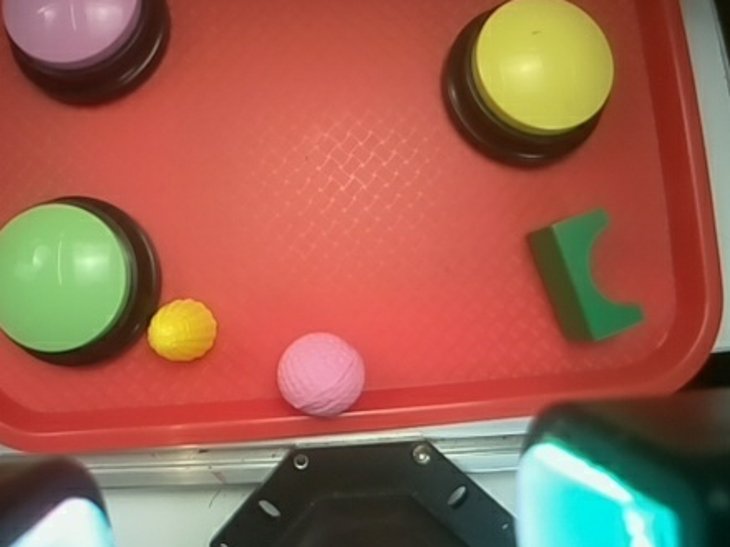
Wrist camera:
> What depth would a depth sensor at the camera report for the block at [581, 274]? Tell me briefly.
Estimated at 28.1 centimeters.
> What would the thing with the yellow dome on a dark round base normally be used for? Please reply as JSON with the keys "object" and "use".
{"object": "push button with a yellow dome", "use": "being pressed, usually to trigger a sound or signal"}
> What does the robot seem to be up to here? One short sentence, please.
The gripper seems to be hovering over some small objects, perhaps about to pick one up or press a button, though the exact task isn't clear.
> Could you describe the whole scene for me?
A camera looks down on a red tray with a textured surface, and dark parts of the gripper show along the bottom edge. On the tray are three domed buttons in purple, yellow and green with dark bases, along with a green block that has a curved cutout. A textured pink ball and a small ridged yellow object sit near the tray's lower edge.
